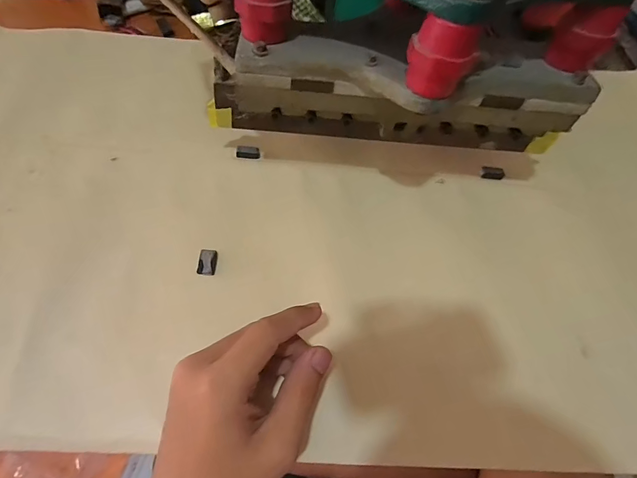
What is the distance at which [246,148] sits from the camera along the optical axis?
375 mm

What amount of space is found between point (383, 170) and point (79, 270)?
30.2cm

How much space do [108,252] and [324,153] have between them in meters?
0.24

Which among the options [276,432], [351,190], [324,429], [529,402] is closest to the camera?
[276,432]

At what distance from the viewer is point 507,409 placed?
270 millimetres

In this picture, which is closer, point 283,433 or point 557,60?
point 283,433

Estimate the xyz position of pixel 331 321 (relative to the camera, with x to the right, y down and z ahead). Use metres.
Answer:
(0.010, 0.065, 0.290)

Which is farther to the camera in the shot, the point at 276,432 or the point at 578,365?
the point at 578,365

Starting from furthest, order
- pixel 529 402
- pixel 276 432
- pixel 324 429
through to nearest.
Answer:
1. pixel 529 402
2. pixel 324 429
3. pixel 276 432

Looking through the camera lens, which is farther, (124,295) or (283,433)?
(124,295)

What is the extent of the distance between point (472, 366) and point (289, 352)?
0.460ft

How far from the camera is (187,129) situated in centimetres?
38.5

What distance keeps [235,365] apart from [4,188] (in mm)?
298

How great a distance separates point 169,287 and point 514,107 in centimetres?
30.3

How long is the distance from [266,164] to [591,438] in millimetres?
342

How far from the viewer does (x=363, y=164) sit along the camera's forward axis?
39.7 cm

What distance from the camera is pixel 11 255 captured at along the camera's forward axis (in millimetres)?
282

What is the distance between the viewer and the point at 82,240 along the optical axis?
0.30 m

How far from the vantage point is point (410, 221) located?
360 mm

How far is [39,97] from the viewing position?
396 mm

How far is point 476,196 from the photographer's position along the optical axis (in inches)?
15.45

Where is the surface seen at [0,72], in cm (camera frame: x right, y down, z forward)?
(-37.6, -19.7, 40.3)

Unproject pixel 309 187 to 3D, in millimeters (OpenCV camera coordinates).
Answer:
(-10, -52, 367)
